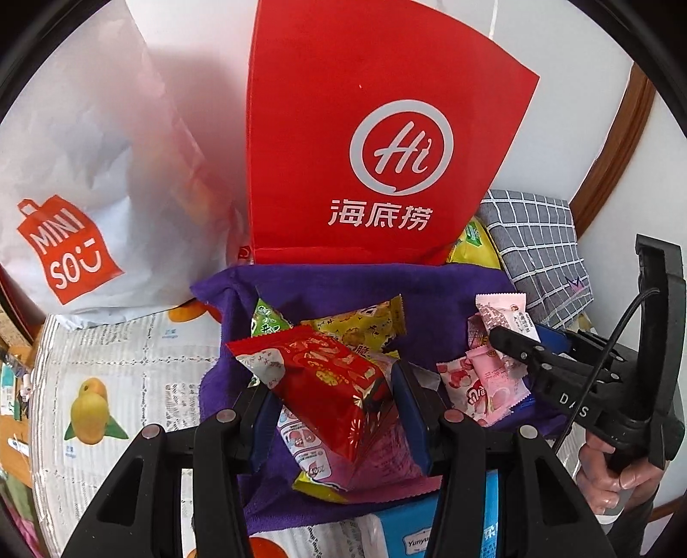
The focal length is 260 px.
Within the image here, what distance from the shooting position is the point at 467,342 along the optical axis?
0.851 feet

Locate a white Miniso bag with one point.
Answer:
(86, 193)

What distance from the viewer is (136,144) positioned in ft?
0.318

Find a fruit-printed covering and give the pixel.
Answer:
(111, 387)

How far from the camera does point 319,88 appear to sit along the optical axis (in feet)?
0.400

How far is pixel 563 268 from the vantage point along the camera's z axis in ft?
1.179

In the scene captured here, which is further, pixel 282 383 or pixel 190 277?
pixel 190 277

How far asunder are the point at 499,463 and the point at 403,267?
22.3cm

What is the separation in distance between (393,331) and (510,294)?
0.112m

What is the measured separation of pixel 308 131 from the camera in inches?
5.77

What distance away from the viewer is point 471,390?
0.203 metres

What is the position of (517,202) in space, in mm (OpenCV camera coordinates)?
(283, -152, 330)

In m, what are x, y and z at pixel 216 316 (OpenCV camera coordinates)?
(-0.115, 0.017, 0.229)

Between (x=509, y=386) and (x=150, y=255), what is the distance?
31.4 centimetres

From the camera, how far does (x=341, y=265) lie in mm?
250

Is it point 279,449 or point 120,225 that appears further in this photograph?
point 279,449

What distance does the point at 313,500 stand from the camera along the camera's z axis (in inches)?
5.23

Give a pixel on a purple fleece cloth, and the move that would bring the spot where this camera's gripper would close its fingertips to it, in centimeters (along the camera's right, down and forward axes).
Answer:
(429,292), offset (10.1, -4.2, 15.3)

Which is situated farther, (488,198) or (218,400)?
(488,198)

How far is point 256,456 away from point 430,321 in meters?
0.236
